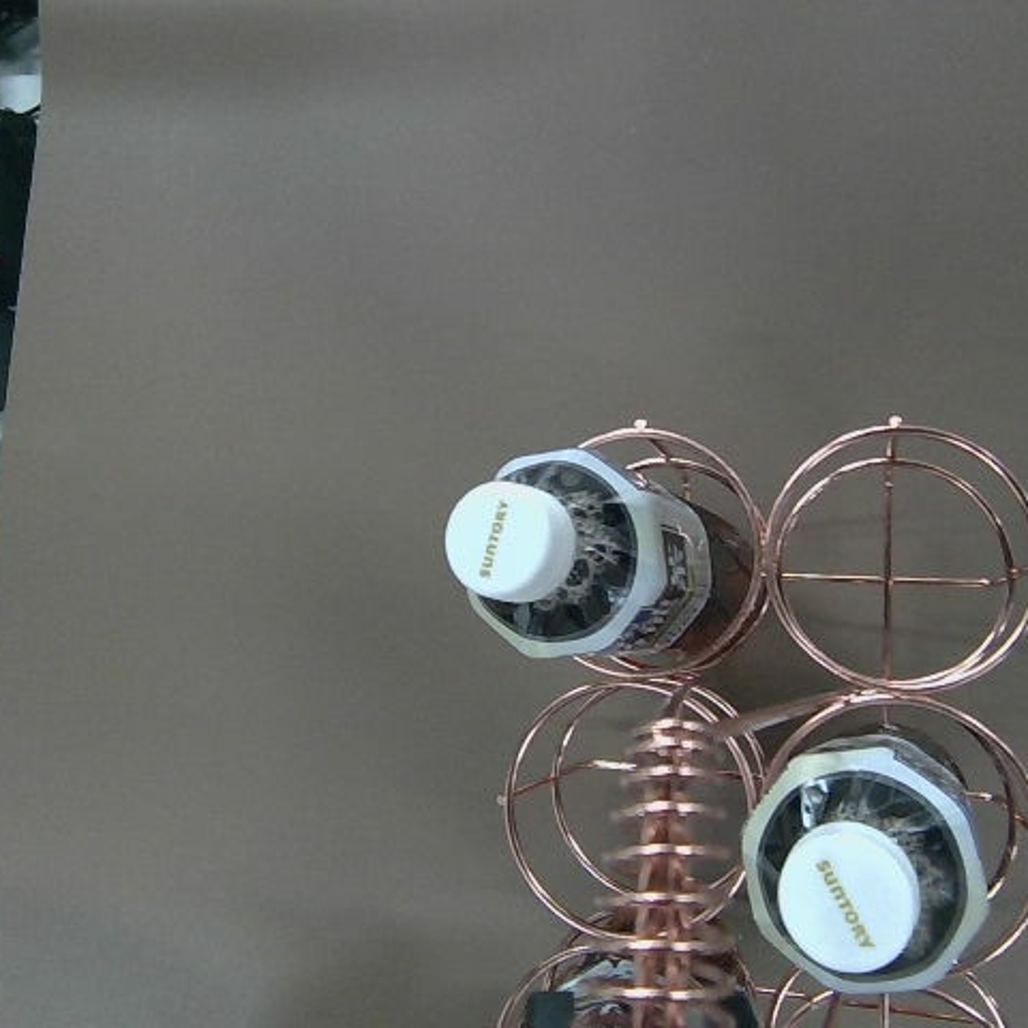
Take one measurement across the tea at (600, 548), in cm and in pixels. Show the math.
Real size ≈ 6.5 cm
Opposite edges: (547, 656), (637, 475)
Size in the image = √((637 - 547)² + (656 - 475)²) = 202 px
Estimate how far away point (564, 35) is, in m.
0.494
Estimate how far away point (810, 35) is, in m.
0.479
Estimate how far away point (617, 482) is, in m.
0.318
